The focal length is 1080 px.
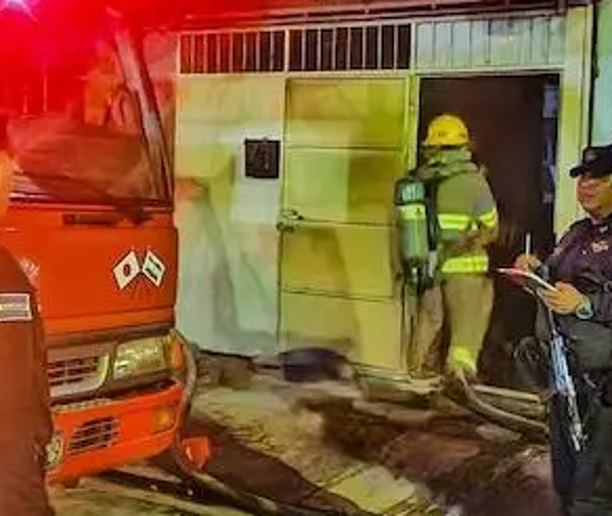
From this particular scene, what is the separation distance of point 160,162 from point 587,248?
1.98m

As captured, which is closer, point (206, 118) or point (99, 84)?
point (99, 84)

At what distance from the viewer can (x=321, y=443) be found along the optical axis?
6366mm

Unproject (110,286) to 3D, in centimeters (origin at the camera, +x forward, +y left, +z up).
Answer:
(444, 80, -11)

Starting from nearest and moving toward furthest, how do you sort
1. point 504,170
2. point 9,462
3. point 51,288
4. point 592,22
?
1. point 9,462
2. point 51,288
3. point 592,22
4. point 504,170

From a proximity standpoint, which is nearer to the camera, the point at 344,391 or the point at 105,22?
the point at 105,22

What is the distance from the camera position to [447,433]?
6.59 meters

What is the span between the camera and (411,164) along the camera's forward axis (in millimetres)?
7963

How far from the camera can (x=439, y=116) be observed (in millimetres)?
7862

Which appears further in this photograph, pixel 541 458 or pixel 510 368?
pixel 510 368

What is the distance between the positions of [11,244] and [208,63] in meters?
5.17

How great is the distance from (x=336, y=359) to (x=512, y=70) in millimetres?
2541

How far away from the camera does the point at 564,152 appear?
7.31m

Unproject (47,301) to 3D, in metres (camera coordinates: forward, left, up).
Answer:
(4.13, 0.98, -0.16)

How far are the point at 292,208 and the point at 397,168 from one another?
0.98 m

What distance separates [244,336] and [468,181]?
2530 millimetres

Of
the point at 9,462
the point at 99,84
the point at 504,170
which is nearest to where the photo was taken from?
the point at 9,462

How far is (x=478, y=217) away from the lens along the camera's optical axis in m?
7.24

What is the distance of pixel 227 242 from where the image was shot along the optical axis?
8.88 m

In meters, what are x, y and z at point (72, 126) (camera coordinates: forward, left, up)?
(4.63, 1.01, 0.56)

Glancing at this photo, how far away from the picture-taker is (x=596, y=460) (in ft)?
12.7

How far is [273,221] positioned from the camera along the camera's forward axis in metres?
8.65

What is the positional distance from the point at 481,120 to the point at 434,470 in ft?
12.8
